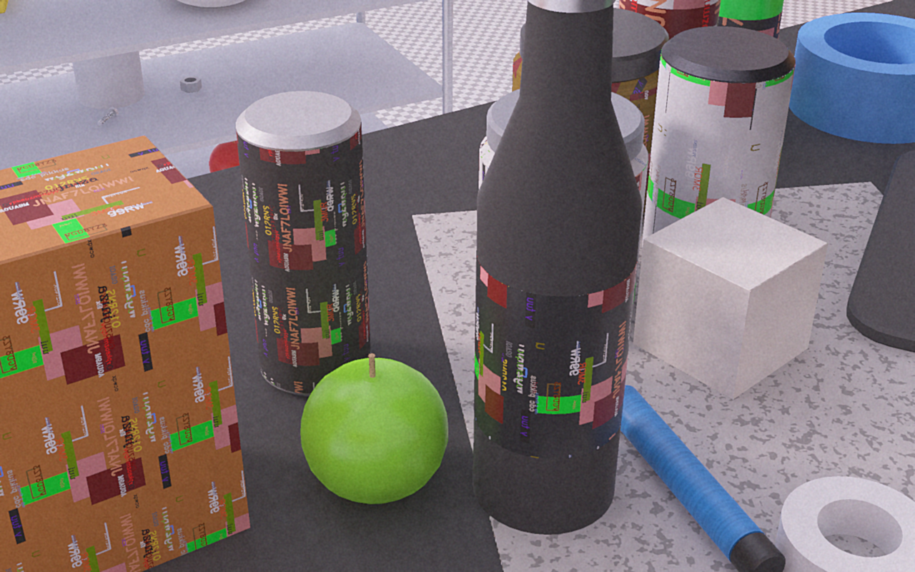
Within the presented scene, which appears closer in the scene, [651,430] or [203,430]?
[203,430]

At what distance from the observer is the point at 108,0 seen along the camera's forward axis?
1.621m

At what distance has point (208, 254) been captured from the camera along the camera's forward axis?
432mm

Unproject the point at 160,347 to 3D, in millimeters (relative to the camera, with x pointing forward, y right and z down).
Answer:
(439, -105, 22)

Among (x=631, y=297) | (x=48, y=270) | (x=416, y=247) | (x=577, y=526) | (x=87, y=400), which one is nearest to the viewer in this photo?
(x=48, y=270)

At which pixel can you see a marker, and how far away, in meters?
[698, 489], 0.501 meters

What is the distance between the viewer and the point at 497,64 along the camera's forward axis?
2944 mm

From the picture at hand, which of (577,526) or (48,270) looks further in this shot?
(577,526)

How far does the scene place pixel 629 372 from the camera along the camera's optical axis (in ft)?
1.949

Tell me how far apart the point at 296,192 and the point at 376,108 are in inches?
47.20

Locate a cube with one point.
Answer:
[728,295]

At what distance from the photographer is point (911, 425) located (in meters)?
0.561

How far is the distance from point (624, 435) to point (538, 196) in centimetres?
16.8

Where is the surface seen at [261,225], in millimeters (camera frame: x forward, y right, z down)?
(530, -84, -26)

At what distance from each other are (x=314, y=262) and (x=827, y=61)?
1.387ft

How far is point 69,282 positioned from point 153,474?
9.2cm

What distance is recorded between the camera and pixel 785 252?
0.571m

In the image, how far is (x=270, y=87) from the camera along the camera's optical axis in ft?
5.713

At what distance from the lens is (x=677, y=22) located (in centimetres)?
72.1
